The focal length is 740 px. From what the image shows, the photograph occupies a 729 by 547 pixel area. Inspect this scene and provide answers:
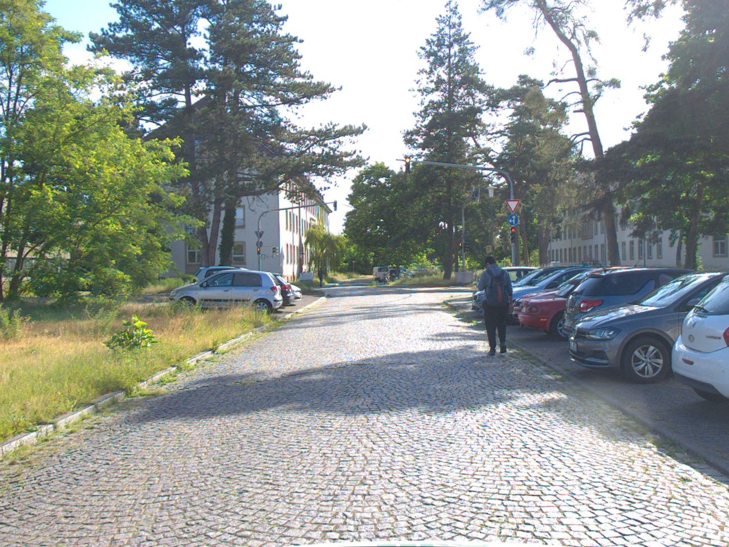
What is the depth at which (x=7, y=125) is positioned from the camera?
23.3 metres

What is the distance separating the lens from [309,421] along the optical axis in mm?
7372

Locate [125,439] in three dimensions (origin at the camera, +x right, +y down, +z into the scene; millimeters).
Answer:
(-2257, 1490, 7061)

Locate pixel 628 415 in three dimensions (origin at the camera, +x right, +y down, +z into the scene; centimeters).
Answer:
(289, 147, 793)

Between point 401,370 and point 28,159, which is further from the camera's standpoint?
point 28,159

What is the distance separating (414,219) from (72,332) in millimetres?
52340

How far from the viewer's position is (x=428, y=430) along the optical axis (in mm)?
6899

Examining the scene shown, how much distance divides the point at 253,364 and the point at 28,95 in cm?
1890

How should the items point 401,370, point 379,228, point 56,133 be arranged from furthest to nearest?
point 379,228 > point 56,133 > point 401,370

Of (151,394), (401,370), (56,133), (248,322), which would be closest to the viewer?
(151,394)

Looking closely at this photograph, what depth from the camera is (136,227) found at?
24.7m

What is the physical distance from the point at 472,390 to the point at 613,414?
5.96ft

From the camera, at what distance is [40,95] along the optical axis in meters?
23.4

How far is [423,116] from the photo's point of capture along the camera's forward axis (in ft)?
229

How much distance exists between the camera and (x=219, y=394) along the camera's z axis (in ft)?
30.6

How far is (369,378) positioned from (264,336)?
27.8 feet

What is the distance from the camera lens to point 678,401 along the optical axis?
8377 millimetres

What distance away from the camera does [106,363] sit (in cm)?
1092

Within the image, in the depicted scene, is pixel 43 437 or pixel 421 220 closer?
pixel 43 437

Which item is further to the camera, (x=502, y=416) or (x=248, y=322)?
(x=248, y=322)

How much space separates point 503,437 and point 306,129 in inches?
1750

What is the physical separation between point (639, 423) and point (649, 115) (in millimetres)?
21597

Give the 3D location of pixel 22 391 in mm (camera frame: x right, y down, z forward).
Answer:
(-3804, 1255, 8373)
